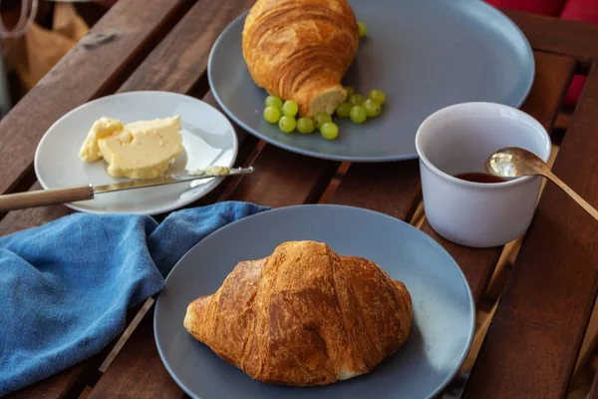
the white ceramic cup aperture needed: 8.5 centimetres
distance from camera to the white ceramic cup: 82.5 centimetres
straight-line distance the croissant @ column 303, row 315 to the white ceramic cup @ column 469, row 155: 20.8 centimetres
